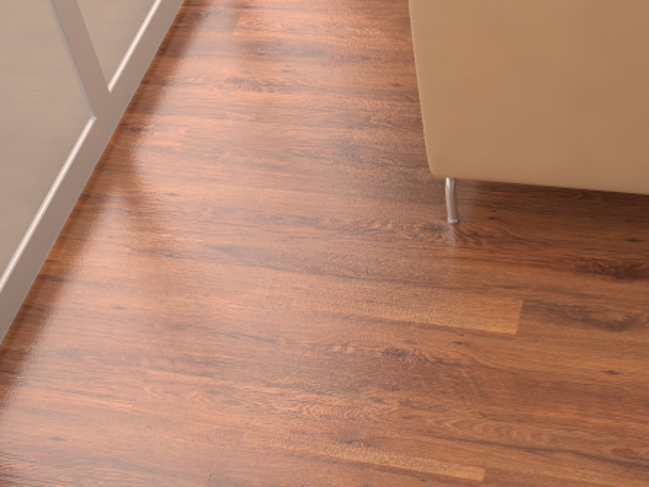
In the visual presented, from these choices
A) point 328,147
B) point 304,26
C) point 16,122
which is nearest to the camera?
point 16,122

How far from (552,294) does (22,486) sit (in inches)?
51.5

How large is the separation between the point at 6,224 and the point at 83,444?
60 centimetres

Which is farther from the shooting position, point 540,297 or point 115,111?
point 115,111

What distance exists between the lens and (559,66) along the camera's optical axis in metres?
2.77

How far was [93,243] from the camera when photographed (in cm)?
339

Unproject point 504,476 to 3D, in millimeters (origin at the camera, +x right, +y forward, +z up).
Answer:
(380, 2741, -494)

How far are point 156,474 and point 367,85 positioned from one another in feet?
4.41

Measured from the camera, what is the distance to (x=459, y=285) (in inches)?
122

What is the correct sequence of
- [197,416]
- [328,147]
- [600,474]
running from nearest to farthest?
1. [600,474]
2. [197,416]
3. [328,147]

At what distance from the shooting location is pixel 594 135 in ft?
9.49

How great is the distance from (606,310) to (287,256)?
0.80 metres

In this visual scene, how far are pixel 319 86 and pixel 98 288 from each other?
90 cm

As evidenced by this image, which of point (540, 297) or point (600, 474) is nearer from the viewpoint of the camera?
point (600, 474)

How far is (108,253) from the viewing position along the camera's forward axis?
3.36 meters

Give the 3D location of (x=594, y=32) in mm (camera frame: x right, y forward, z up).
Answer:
(557, 2681, 436)

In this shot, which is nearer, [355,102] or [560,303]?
[560,303]

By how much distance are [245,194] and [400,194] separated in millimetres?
420

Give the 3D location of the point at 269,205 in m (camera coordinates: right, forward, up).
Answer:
(-0.15, 3.39, 0.10)

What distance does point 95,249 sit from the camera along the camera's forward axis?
338 centimetres

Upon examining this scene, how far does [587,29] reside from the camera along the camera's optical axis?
268cm

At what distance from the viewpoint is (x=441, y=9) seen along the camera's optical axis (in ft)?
8.99

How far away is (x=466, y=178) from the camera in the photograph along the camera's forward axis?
311 cm
